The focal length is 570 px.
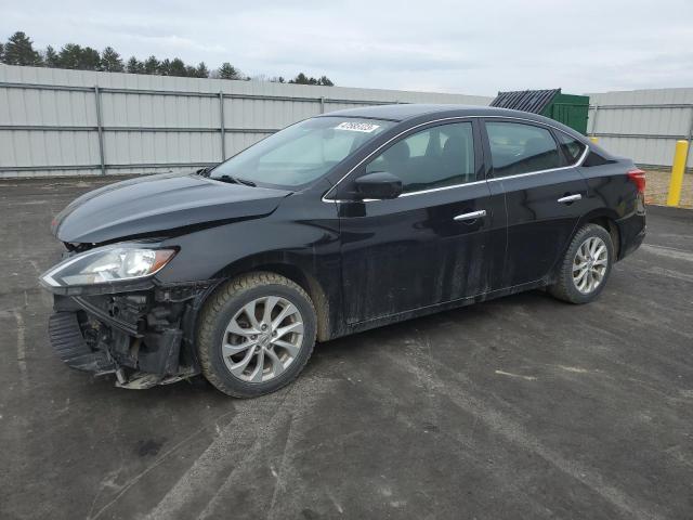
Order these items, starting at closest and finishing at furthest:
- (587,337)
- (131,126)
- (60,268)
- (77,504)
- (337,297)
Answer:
(77,504), (60,268), (337,297), (587,337), (131,126)

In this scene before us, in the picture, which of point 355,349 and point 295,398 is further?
point 355,349

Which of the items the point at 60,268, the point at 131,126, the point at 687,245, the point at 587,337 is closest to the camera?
the point at 60,268

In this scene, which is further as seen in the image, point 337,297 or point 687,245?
point 687,245

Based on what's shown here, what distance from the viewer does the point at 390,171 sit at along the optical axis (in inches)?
147

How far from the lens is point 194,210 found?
312cm

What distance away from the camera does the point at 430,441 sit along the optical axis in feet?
9.48

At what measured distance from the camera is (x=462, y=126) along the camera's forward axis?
163 inches

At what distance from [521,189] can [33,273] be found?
15.6 ft

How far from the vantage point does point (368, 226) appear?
11.7ft

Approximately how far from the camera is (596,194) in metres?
4.82

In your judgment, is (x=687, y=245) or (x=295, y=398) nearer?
(x=295, y=398)

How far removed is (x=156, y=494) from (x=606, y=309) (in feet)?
13.2

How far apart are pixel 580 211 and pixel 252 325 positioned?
2984mm

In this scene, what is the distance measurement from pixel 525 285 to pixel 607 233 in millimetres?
1047

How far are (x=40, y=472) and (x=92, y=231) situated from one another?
1.22 m

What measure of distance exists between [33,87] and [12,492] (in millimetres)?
13846

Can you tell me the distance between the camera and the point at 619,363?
3885mm

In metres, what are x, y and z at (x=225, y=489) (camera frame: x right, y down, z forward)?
(-0.53, 1.00, 2.52)

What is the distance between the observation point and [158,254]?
2.94m

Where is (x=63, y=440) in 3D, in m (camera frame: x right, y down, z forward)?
(-1.42, 0.90, 2.87)

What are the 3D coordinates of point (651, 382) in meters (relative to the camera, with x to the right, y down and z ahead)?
(1.91, 0.77, 3.61)

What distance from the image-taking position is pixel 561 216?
459 centimetres
